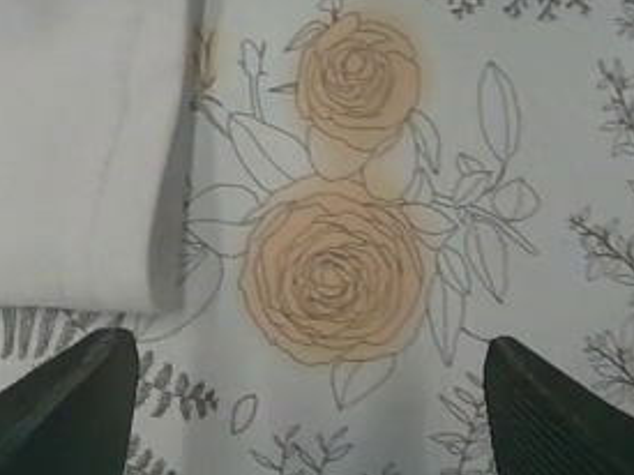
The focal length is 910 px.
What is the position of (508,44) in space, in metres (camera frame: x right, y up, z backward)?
(0.040, 0.040, -0.190)

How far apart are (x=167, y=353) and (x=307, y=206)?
44mm

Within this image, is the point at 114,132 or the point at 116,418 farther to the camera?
the point at 114,132

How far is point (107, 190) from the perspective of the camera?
18.9 centimetres

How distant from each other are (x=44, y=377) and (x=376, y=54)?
103 millimetres

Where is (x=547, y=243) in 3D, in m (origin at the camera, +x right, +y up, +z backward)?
(0.049, -0.001, -0.191)

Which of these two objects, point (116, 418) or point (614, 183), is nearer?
point (116, 418)

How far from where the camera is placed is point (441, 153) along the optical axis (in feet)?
0.627

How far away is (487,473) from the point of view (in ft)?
0.633

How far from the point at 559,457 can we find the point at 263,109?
0.111 meters

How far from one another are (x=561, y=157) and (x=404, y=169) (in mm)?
33

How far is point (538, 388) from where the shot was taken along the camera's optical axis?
0.376 ft

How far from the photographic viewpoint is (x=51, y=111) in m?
0.192

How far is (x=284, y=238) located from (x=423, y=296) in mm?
32

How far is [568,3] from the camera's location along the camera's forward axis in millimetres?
189

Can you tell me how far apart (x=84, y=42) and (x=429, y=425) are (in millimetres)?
109

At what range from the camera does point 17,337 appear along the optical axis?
0.645ft

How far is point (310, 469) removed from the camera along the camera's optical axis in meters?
0.195

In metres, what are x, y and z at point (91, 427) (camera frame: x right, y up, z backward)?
(-0.030, -0.026, -0.121)

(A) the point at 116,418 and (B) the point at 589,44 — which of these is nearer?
(A) the point at 116,418

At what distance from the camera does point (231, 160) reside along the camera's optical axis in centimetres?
19.3
